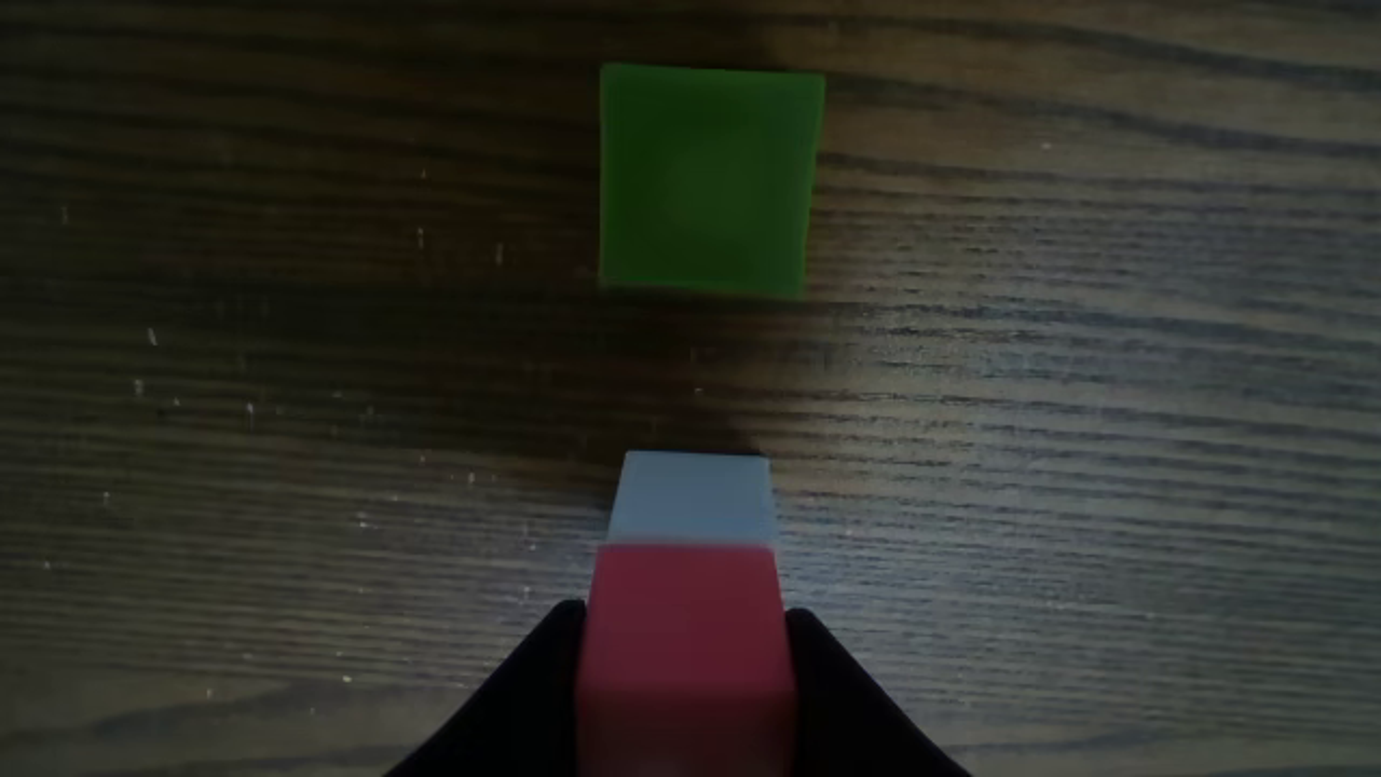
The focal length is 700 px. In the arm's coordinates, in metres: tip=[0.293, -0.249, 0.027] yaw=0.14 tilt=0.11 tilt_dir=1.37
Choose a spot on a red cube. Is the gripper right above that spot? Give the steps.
Red cube: pixel (678, 674)
Where the gripper would land: (682, 510)
Offset right in the image ~ 0.001 m
Offset up in the image ~ 0.012 m (as if seen from straight overhead; perspective puts the point's pixel below the landing spot)
Image right, in the arm's axes = (cos(yaw), sin(yaw)) = (cos(0.14), sin(0.14)) = (0.990, 0.140)
Image up, in the arm's axes = (-sin(yaw), cos(yaw)) = (-0.140, 0.990)
Move = offset right * image right + offset up * image up = 0.001 * (0.990, 0.140) + 0.012 * (-0.140, 0.990) = (-0.001, 0.012) m
Target = tip + move = (0.293, -0.249) + (-0.001, 0.012) = (0.292, -0.237) m
Length of the move = sqrt((-0.001)**2 + 0.012**2) = 0.012 m
Lined up (within 0.02 m)? 0.012 < 0.02, so yes
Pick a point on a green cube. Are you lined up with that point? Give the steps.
Green cube: pixel (708, 178)
Where the gripper would land: (682, 510)
Offset right in the image ~ 0.005 m
Offset up in the image ~ 0.062 m
Image right, in the arm's axes = (cos(yaw), sin(yaw)) = (cos(0.14), sin(0.14)) = (0.990, 0.140)
Image up, in the arm's axes = (-sin(yaw), cos(yaw)) = (-0.140, 0.990)
Move = offset right * image right + offset up * image up = 0.005 * (0.990, 0.140) + 0.062 * (-0.140, 0.990) = (-0.004, 0.062) m
Target = tip + move = (0.293, -0.249) + (-0.004, 0.062) = (0.289, -0.187) m
Length of the move = sqrt((-0.004)**2 + 0.062**2) = 0.062 m
Lined up (within 0.02 m)? 0.062 >= 0.02, so no
